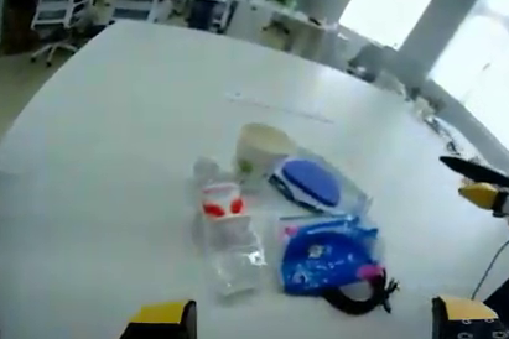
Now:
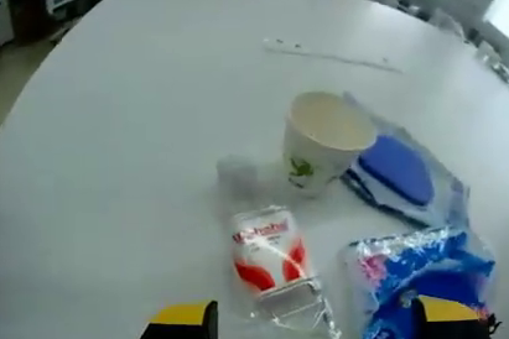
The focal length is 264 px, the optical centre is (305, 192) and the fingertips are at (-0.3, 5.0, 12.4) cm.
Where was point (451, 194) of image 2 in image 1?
[356, 202]
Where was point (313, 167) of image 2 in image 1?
[252, 165]
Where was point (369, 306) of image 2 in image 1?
[290, 259]
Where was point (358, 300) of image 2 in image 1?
[280, 250]
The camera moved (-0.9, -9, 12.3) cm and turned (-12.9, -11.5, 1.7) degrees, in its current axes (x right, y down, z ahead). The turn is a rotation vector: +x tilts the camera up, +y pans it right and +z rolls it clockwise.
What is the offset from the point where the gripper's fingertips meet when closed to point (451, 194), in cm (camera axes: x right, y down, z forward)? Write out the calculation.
Match in image 1: (356, 202)
Lens distortion: large, but it mostly cancels out here
Corrected for the turn = (356, 202) rotated by (12.9, 11.5, -1.7) degrees = (415, 138)
Parallax in y = 138 - 194 = -56 px
Pixels from centre = 138 - 192 = -54 px
Depth = (focal length * move down - pixels from centre * move ahead) / parallax = (264 * (-9) - (-54) * 12.3) / (-56) = (-2376 - (-664.2)) / (-56) = -1711.8 / (-56) = 30.6 cm
Right of the camera ~ 18.9 cm
Down from the camera ~ 0.4 cm
Offset = (right, down, depth) - fingertips = (18.9, 0.4, 30.6) - (-0.3, 5.0, 12.4) = (19.2, -4.6, 18.2) cm
Between the fingers? no
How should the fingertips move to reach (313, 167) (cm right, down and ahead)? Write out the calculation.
Match in image 1: (252, 165)
Lens distortion: small
Corrected for the turn = (252, 165) rotated by (12.9, 11.5, -1.7) degrees = (303, 104)
Parallax in y = 104 - 167 = -63 px
Pixels from centre = 104 - 192 = -88 px
Depth = (focal length * move down - pixels from centre * move ahead) / parallax = (264 * (-9) - (-88) * 12.3) / (-63) = (-2376 - (-1082.4)) / (-63) = -1293.6 / (-63) = 20.5 cm
Right of the camera = (x - centre x) * depth / focal length = (313 - 305) * 20.5 / 264 = 0.6 cm
Down from the camera = (y - centre y) * depth / focal length = (167 - 192) * 20.5 / 264 = -1.9 cm
Offset = (right, down, depth) - fingertips = (0.6, -1.9, 20.5) - (-0.3, 5.0, 12.4) = (0.9, -6.9, 8.1) cm
Between the fingers? no
